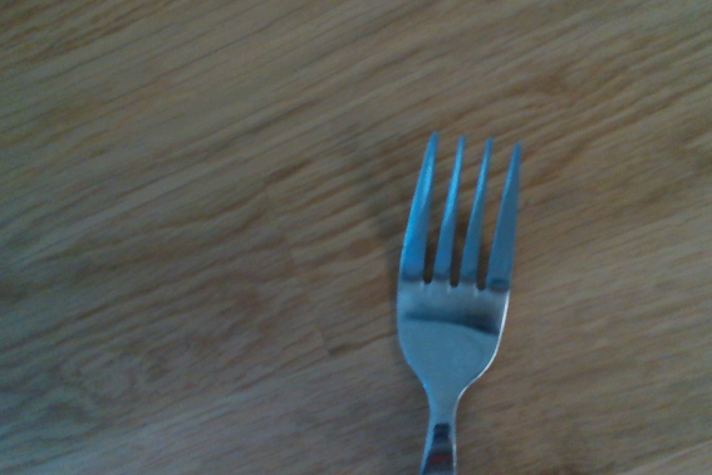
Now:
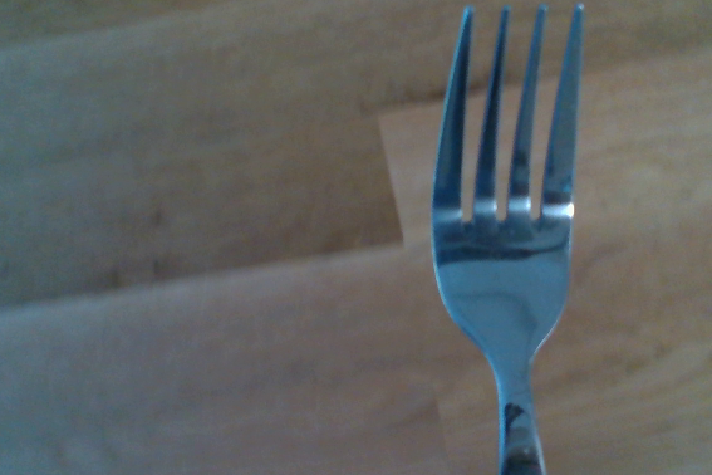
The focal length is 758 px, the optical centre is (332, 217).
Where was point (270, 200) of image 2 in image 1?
out of view
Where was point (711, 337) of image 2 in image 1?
out of view
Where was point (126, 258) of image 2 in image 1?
out of view
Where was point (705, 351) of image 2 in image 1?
out of view
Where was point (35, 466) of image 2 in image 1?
out of view
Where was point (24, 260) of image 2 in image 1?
out of view
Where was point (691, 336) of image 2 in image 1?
out of view
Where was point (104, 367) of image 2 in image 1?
out of view
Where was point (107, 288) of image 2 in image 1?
out of view
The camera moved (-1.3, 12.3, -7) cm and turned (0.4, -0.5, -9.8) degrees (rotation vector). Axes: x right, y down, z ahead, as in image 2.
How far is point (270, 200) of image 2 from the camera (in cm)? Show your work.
Match in image 1: out of view, so can't triangulate
Depth ≈ 25.7 cm
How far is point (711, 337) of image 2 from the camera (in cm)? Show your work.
Match in image 1: out of view, so can't triangulate
Depth ≈ 24.7 cm
